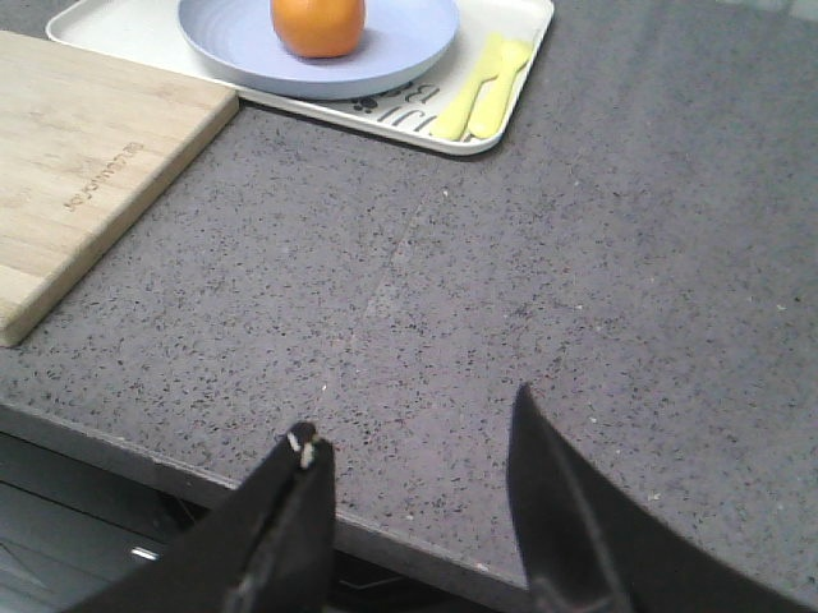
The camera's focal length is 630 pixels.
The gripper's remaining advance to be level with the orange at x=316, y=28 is 0.426 meters.
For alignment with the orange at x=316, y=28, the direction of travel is left.
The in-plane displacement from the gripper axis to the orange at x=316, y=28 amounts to 0.074 meters left and 0.089 meters up.
